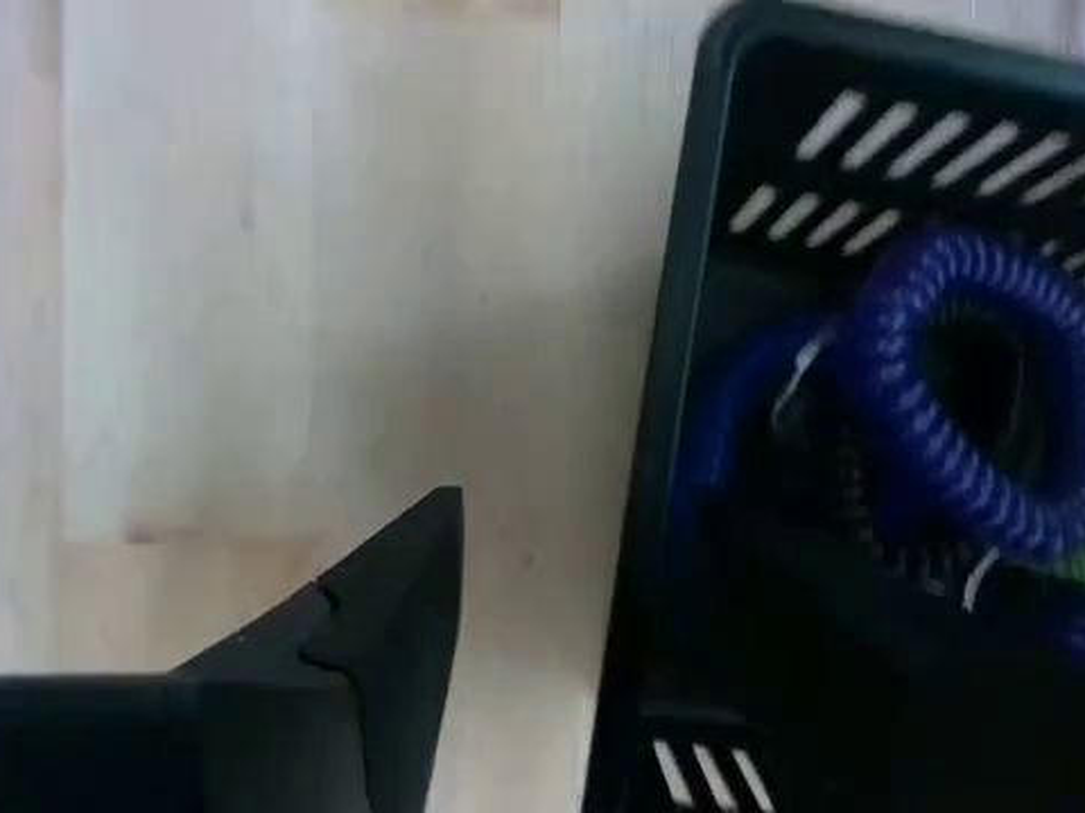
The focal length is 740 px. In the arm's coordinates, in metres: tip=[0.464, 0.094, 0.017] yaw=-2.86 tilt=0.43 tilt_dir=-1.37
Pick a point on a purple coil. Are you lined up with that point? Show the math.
Purple coil: at (943, 267)
Going straight down, the gripper lands at: (596, 530)
Offset right in the image: about 0.051 m
Offset up in the image: about 0.039 m
Image right, in the arm's axes = (cos(yaw), sin(yaw)) = (cos(-2.86), sin(-2.86)) = (-0.961, -0.278)
Image up, in the arm's axes = (-sin(yaw), cos(yaw)) = (0.278, -0.961)
Move = offset right * image right + offset up * image up = 0.051 * (-0.961, -0.278) + 0.039 * (0.278, -0.961) = (-0.038, -0.052) m
Target = tip + move = (0.464, 0.094) + (-0.038, -0.052) = (0.426, 0.042) m
Distance to move = sqrt((-0.038)^2 + (-0.052)^2) = 0.064 m
Lined up (within 0.02 m)? 0.064 >= 0.02, so no
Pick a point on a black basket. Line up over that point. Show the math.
Black basket: at (837, 701)
Going straight down, the gripper lands at: (596, 530)
Offset right in the image: about 0.017 m
Offset up in the image: about -0.012 m
Image right, in the arm's axes = (cos(yaw), sin(yaw)) = (cos(-2.86), sin(-2.86)) = (-0.961, -0.278)
Image up, in the arm's axes = (-sin(yaw), cos(yaw)) = (0.278, -0.961)
Move = offset right * image right + offset up * image up = 0.017 * (-0.961, -0.278) + (-0.012) * (0.278, -0.961) = (-0.020, 0.007) m
Target = tip + move = (0.464, 0.094) + (-0.020, 0.007) = (0.444, 0.101) m
Distance to move = sqrt((-0.020)^2 + 0.007^2) = 0.021 m
Lined up before moving (within 0.02 m)? 0.021 >= 0.02, so no
